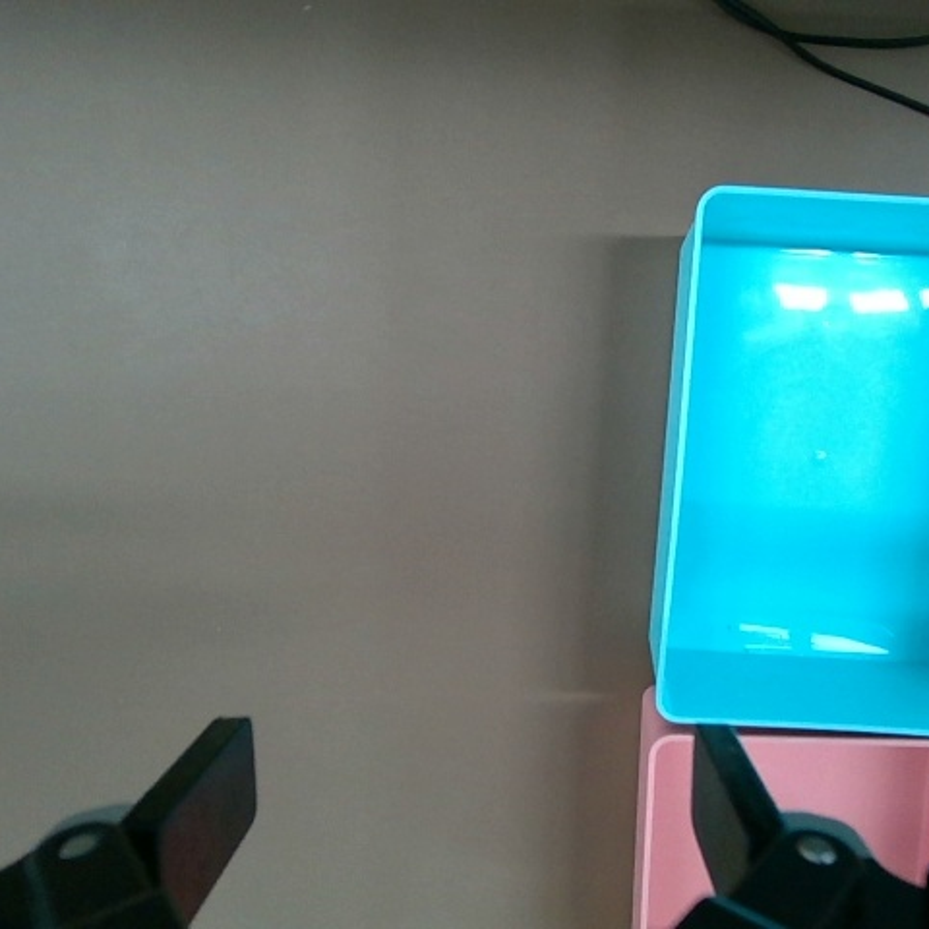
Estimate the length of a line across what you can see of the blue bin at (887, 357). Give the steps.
Real span ≈ 32.2 cm
Edges: (860, 730), (904, 197)
Span in the image = √((904 − 860)² + (730 − 197)²) = 535 px
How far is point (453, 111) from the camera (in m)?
0.515
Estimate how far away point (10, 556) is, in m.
0.557
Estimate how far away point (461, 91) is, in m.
0.514
